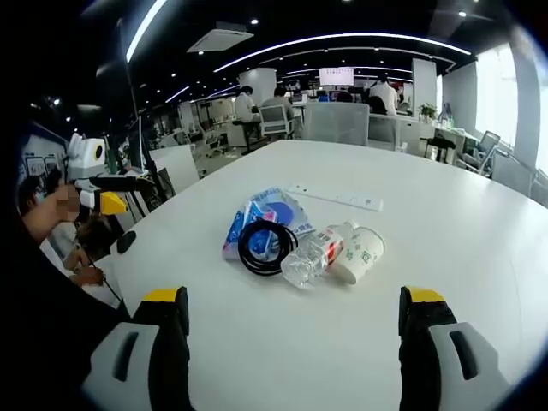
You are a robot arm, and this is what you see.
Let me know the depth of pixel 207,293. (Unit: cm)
29.3 centimetres
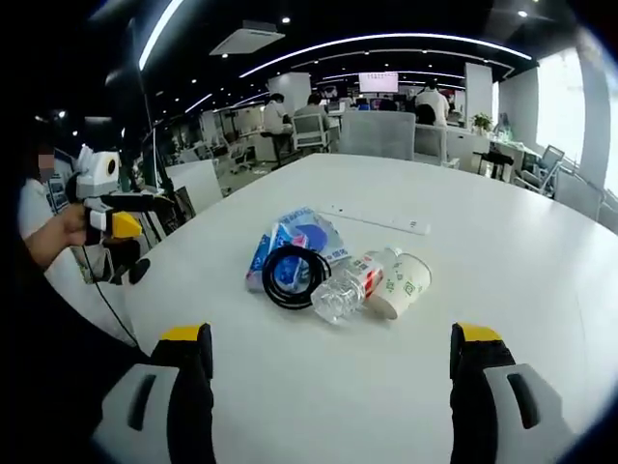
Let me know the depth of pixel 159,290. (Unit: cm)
36.0 centimetres
